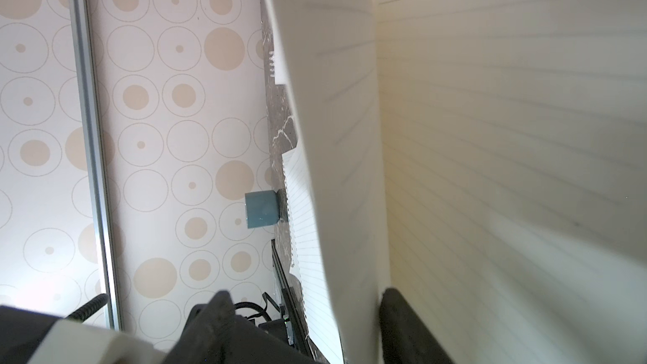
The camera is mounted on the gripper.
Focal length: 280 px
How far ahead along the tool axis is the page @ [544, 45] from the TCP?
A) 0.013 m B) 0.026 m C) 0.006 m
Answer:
B
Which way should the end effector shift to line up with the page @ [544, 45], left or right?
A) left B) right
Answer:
B
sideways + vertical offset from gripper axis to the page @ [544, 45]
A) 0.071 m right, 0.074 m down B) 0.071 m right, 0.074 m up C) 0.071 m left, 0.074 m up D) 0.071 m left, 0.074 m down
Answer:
B
